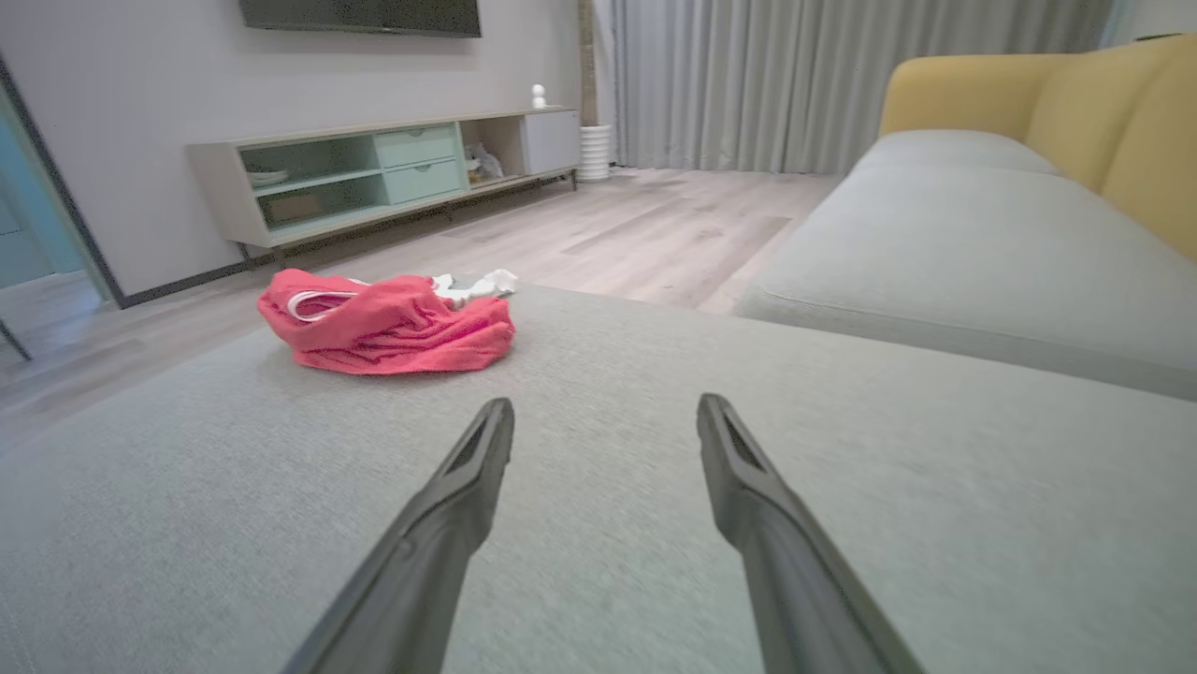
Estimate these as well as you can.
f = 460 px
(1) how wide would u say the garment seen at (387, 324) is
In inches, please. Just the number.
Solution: 2.9
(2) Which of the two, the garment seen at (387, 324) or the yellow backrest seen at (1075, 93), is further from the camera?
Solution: yellow backrest
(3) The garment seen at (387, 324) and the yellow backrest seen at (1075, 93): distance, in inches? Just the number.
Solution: 85.6
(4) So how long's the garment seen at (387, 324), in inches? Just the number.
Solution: 7.8
